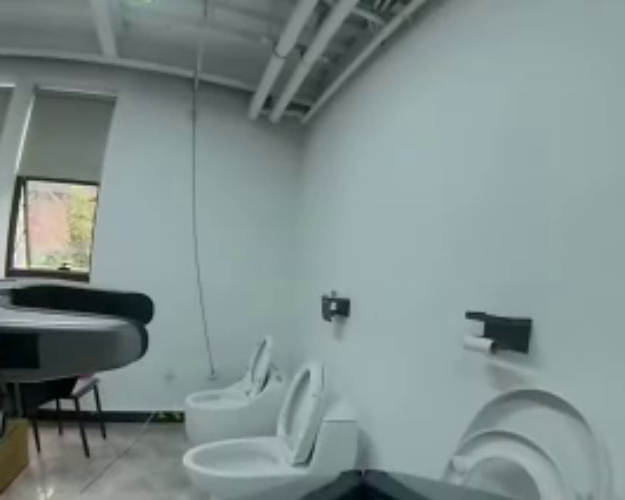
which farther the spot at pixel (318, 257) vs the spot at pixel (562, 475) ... spot at pixel (318, 257)
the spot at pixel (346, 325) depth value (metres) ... 1.96
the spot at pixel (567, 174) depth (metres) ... 0.82
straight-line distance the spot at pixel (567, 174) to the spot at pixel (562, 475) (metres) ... 0.75
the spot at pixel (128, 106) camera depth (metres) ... 2.91
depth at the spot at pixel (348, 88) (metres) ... 2.48
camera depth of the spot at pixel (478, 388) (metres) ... 0.99
